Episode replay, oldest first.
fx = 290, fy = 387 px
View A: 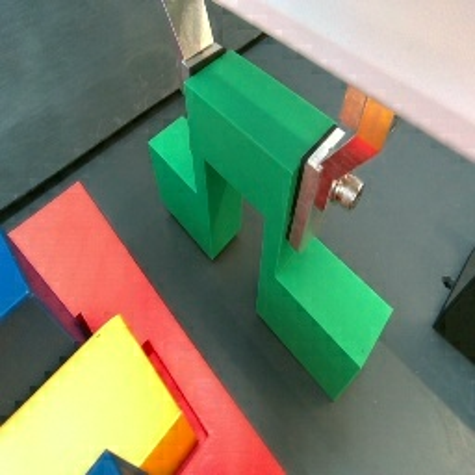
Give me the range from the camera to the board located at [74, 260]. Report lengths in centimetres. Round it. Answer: In camera coordinates, the board located at [74, 260] has a depth of 15 cm.
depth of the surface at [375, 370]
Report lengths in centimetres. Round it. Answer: The estimated depth of the surface at [375, 370] from the camera is 17 cm.
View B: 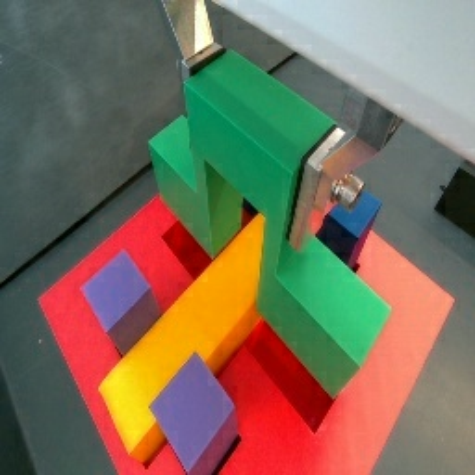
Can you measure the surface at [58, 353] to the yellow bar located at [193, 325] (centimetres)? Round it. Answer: Measured point to point, the surface at [58, 353] and the yellow bar located at [193, 325] are 16 cm apart.
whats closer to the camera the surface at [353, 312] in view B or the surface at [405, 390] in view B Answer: Between the surface at [405, 390] in view B and the surface at [353, 312] in view B, the nearer to the camera turns out to be the surface at [353, 312] in view B.
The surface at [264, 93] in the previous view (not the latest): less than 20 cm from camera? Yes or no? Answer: yes
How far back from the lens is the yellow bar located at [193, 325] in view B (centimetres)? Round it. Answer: Relative to the camera, the yellow bar located at [193, 325] in view B sits at a depth of 19 cm.
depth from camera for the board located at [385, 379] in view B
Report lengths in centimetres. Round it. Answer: The board located at [385, 379] in view B appears at a camera distance of 19 cm.
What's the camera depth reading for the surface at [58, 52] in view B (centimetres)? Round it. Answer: Measured from the camera, the surface at [58, 52] in view B is 31 cm away.
